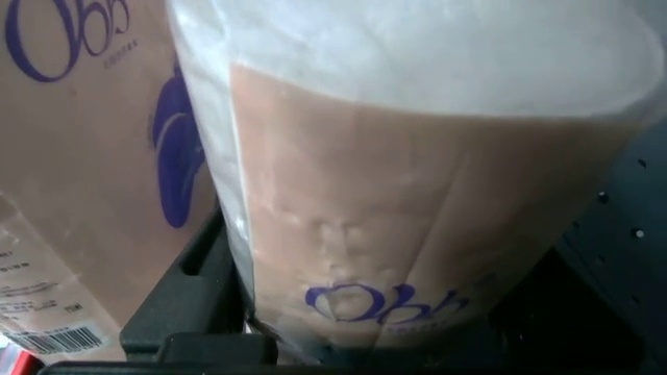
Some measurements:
Tell me the distance from the camera to the spot at pixel <24, 329>.
11.3 centimetres

Find a barcode label. Give the pixel, then the depth in cm. If it isn't there, say "missing".
<52, 339>, 12.1 centimetres

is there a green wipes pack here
no

